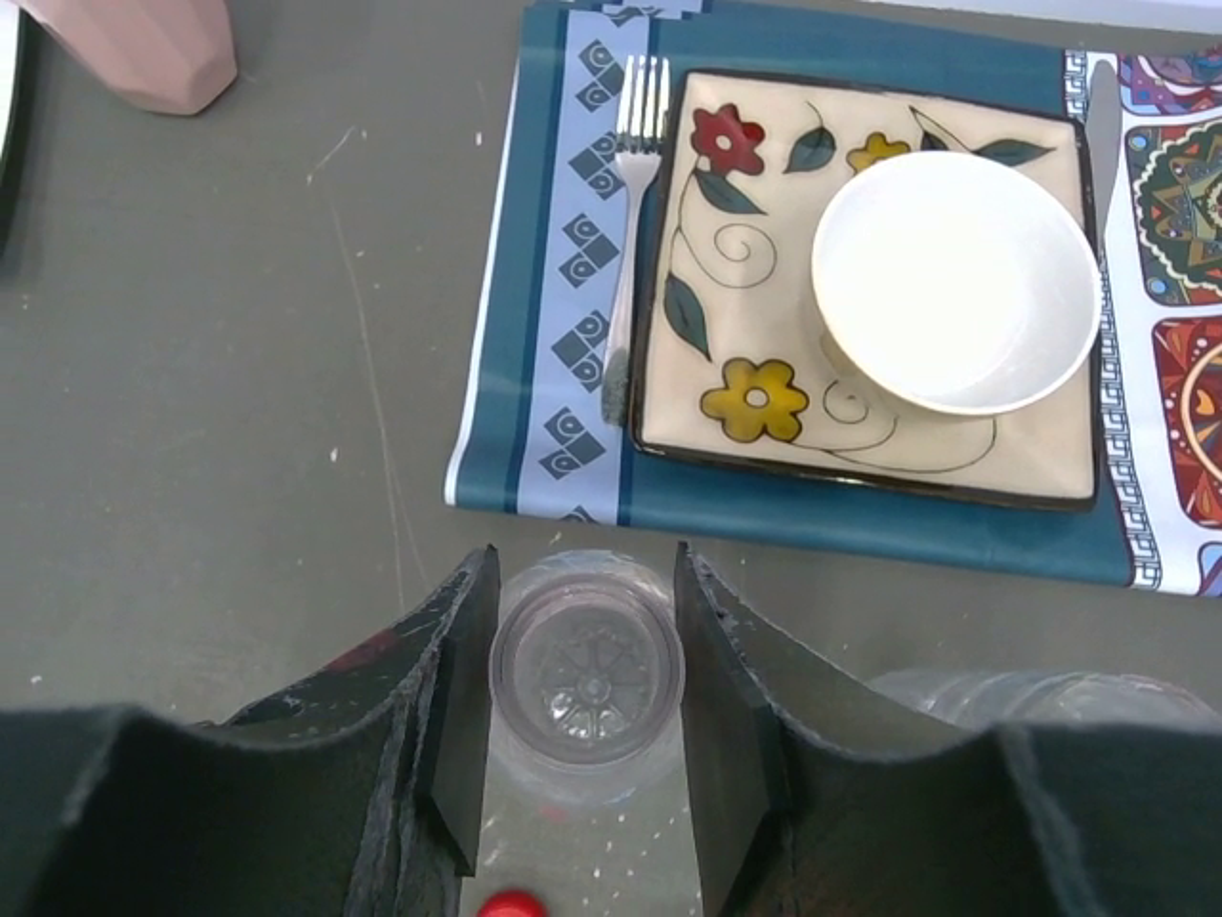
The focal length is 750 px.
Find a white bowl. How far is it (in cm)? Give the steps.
Pixel: (957, 276)
Opposite edges: (956, 153), (956, 413)
Size in the image = 413 - 153 = 260 px
Actual size: about 11.0 cm
Distance = focal length * actual size / size in the image = 750 * 11.0 / 260 = 31.7 cm
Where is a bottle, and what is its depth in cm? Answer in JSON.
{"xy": [163, 52], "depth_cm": 35.7}
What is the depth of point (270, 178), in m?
0.39
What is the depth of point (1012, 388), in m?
0.29
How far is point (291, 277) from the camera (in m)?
0.38
